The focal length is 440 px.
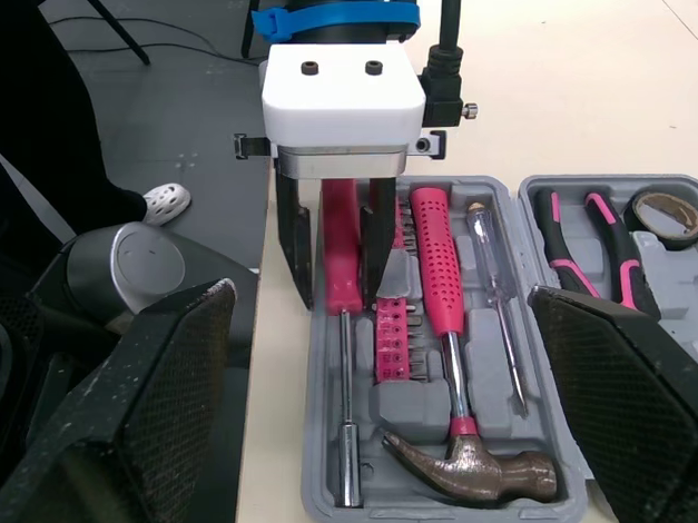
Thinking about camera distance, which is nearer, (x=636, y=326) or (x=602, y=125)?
(x=636, y=326)

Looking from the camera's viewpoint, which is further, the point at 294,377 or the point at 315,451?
the point at 294,377

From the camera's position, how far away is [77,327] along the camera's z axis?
28.7 centimetres

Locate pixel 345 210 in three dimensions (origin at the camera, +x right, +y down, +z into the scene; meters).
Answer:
(-0.002, -0.026, 0.228)

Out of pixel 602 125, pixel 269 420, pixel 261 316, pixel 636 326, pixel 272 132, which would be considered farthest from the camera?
pixel 602 125

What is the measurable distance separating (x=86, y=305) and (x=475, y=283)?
0.894ft

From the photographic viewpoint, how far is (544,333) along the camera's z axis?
9.6 cm

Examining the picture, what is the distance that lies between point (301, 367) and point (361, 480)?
0.212 ft

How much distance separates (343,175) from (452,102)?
4.3 centimetres

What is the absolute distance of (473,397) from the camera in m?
0.20

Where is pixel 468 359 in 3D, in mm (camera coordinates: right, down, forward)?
(59, 49, 213)

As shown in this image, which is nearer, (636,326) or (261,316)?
(636,326)

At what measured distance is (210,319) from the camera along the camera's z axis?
0.09m

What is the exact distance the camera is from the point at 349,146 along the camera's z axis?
0.13m

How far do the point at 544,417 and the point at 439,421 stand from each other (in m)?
0.05

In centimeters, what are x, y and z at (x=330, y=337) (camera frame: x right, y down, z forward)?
(-1.0, 3.9, 22.0)

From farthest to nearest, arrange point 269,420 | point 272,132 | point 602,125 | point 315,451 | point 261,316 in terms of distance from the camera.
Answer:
point 602,125 > point 261,316 > point 269,420 > point 315,451 > point 272,132

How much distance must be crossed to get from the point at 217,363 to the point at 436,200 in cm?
20.6

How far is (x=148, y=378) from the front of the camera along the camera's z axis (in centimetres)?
6.0

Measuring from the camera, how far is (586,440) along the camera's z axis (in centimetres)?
7.8

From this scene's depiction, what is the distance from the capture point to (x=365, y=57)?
0.14 m

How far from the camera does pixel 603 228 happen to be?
26.0cm

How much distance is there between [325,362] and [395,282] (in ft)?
0.19
